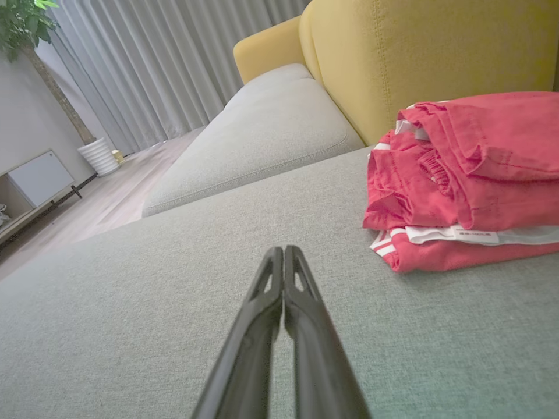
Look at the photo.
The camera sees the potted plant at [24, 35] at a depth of 107.5 in.
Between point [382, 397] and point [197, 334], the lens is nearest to point [382, 397].
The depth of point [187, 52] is 137.7 in.
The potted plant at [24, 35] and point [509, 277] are 157.6 in apart.
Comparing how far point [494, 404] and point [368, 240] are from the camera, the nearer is point [494, 404].
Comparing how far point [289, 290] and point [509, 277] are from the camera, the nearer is point [289, 290].
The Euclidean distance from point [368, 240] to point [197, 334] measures 6.1 in.
